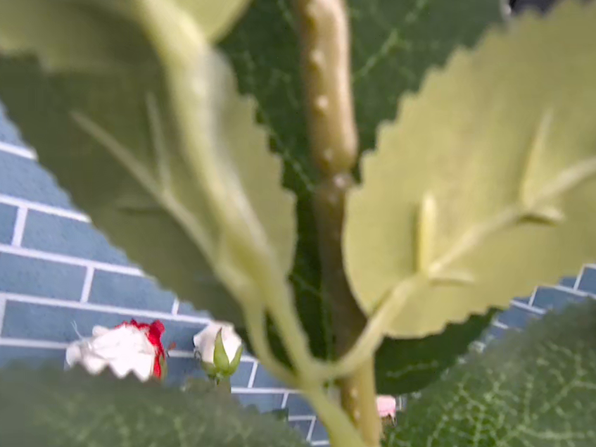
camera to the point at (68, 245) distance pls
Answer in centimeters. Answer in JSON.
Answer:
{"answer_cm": 49.5}
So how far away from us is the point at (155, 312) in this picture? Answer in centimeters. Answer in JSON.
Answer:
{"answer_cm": 54.6}
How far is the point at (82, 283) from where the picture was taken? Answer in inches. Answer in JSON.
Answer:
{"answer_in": 19.9}
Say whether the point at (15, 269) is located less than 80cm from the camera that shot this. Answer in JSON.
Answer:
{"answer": true}
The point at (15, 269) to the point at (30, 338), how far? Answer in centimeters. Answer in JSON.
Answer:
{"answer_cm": 6.4}
